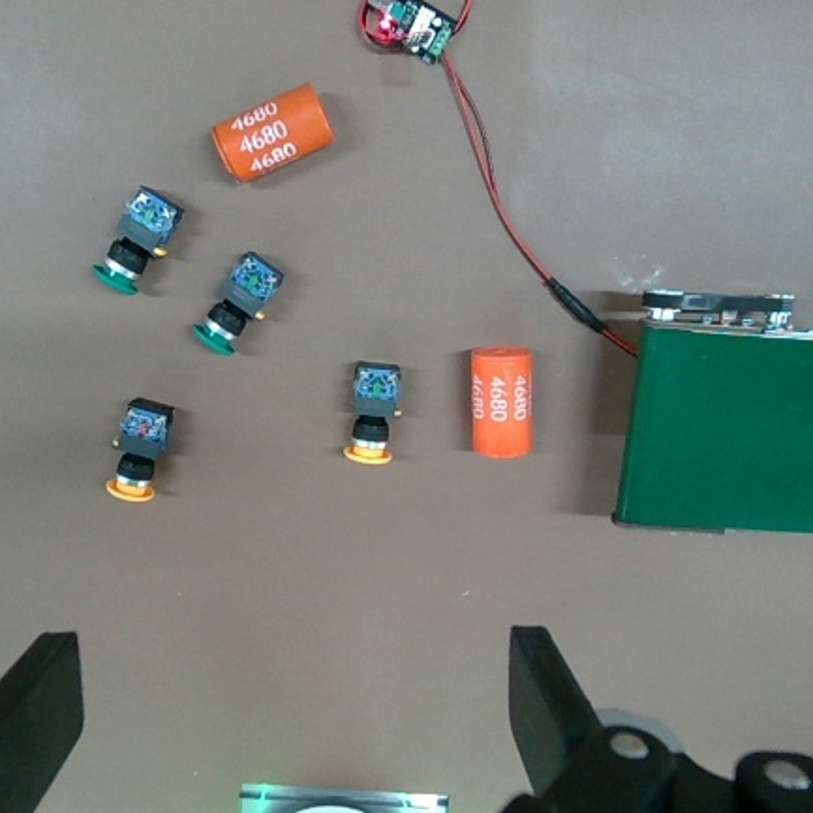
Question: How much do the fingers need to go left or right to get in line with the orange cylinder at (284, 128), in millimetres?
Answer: 34 left

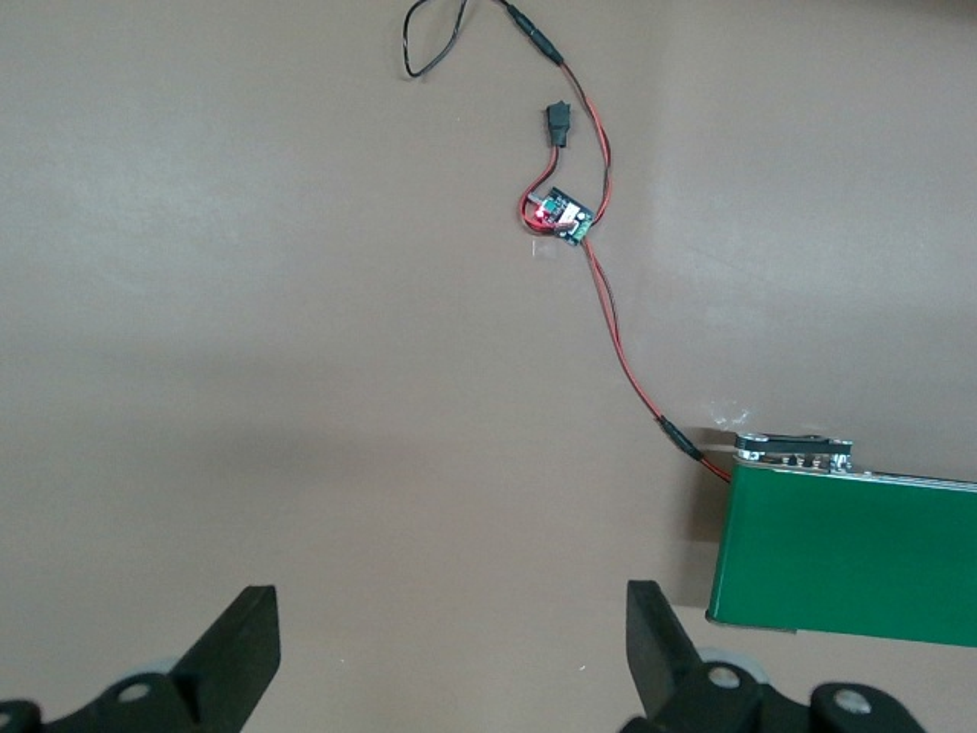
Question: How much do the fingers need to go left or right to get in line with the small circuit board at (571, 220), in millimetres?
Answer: 82 right

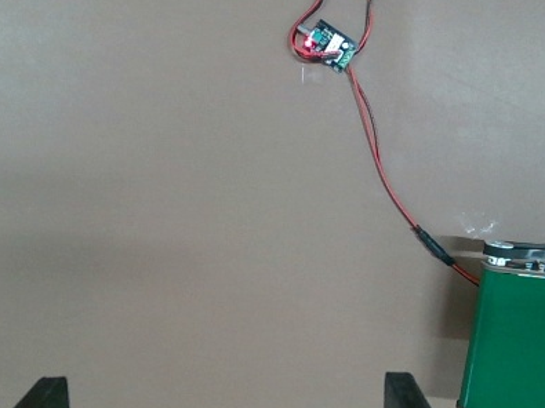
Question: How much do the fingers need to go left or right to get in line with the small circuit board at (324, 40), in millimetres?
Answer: 73 right

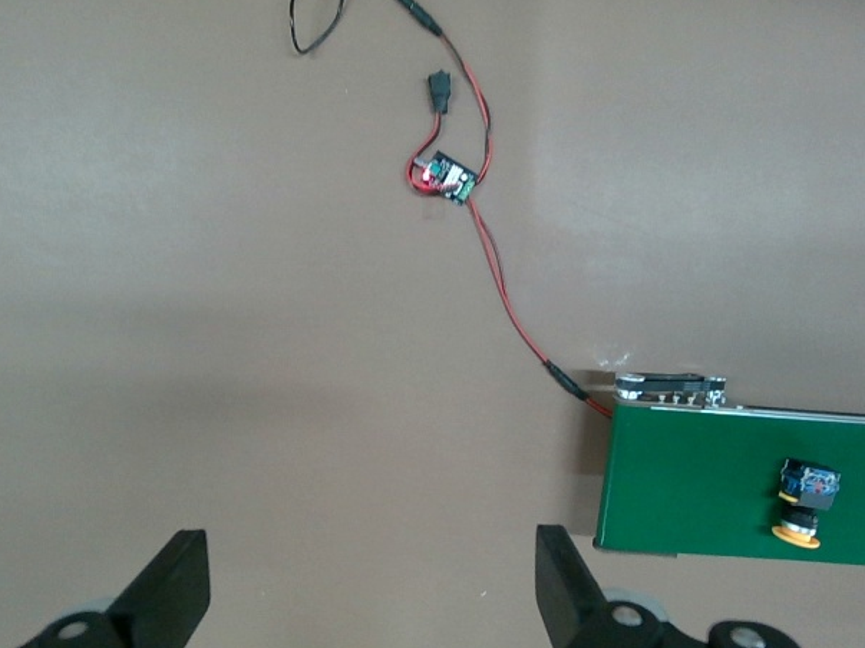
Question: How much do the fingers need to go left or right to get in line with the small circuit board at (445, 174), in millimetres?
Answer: 44 right

